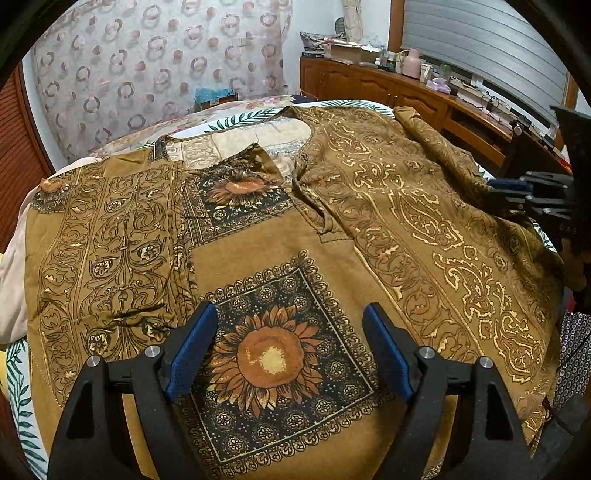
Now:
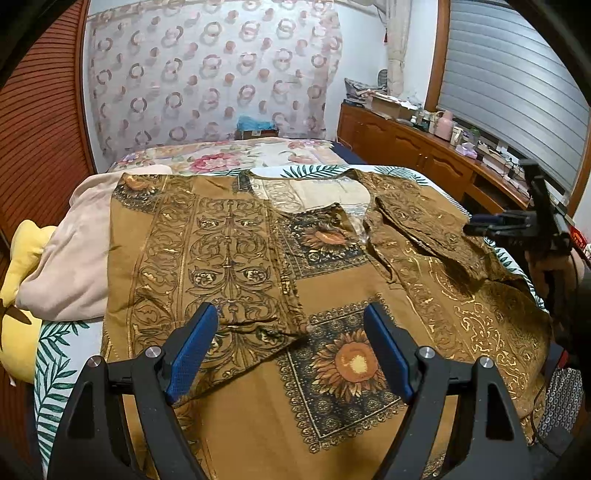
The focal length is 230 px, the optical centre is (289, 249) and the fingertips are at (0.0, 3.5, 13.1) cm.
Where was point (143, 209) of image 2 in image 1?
[55, 210]
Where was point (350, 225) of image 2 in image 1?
[273, 165]
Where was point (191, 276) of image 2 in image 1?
[90, 268]
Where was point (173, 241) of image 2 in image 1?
[80, 234]
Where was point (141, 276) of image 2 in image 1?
[44, 280]
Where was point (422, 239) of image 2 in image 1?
[378, 167]
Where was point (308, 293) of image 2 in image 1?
[207, 264]
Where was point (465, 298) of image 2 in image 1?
[449, 241]
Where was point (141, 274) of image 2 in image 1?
[43, 278]
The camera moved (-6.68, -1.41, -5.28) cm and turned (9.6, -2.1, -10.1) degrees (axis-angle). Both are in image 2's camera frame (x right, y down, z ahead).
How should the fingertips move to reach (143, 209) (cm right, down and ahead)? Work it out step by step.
In image 1: (55, 210)
Lens distortion: too large to triangulate
Depth by eye ≈ 20.2 cm
Right of the camera ≈ -15.4 cm
Down from the camera ≈ -4.1 cm
From the fingertips = (right, down, depth) − fingertips = (-15.4, -4.1, 20.2) − (0.0, 3.5, 13.1) = (-15.4, -7.6, 7.1) cm
Would closing now pinch that exact spot? no
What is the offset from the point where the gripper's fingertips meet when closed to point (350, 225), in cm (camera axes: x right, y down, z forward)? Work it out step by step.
In image 1: (273, 165)
Lens distortion: small
Corrected for the turn = (273, 165) rotated by (-9.6, 2.1, 10.1) degrees = (293, 206)
Disparity in x = 293 − 350 = -57 px
Pixels from centre = 293 − 289 = 4 px
Depth = (focal length × move right − pixels from centre × move ahead) / disparity = (230 × (-6.68) − 4 × (-5.28)) / (-57) = (-1536.4 − (-21.12)) / (-57) = -1515.28 / (-57) = 26.6 cm
Right of the camera ≈ 7.2 cm
Down from the camera ≈ -2.9 cm
From the fingertips = (right, down, depth) − fingertips = (7.2, -2.9, 26.6) − (0.0, 3.5, 13.1) = (7.2, -6.4, 13.5) cm
Would closing now pinch that exact spot? no
